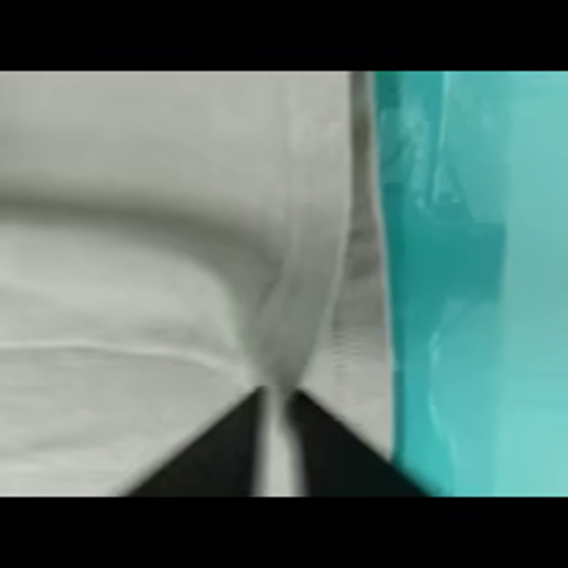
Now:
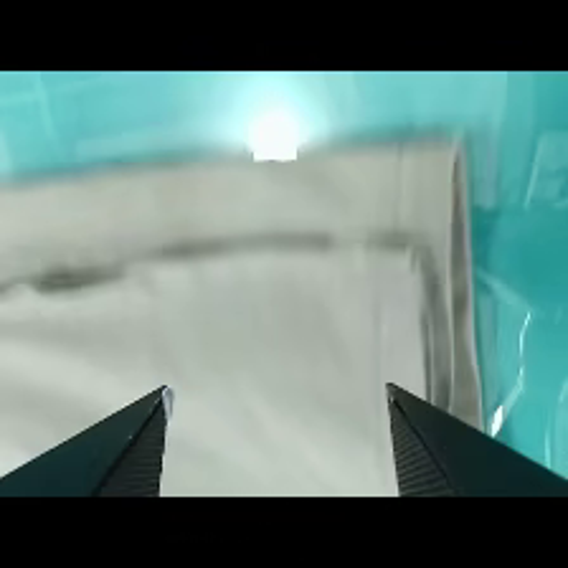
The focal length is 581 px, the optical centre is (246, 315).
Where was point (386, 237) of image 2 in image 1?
moved
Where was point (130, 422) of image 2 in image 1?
on the gripper
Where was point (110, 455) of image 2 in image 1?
on the gripper
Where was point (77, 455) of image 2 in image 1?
on the gripper
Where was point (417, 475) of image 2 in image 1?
on the gripper
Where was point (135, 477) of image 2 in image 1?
on the gripper
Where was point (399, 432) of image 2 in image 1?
on the gripper
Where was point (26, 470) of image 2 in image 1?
on the gripper
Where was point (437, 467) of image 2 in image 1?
on the gripper
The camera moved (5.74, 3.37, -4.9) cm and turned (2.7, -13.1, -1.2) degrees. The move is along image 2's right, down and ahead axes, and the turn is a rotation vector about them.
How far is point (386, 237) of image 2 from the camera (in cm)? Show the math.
In image 1: it moved, so can't triangulate
Depth ≈ 25.0 cm
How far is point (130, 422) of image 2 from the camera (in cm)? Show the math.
In image 1: it moves with the camera, so can't triangulate
Depth ≈ 14.0 cm
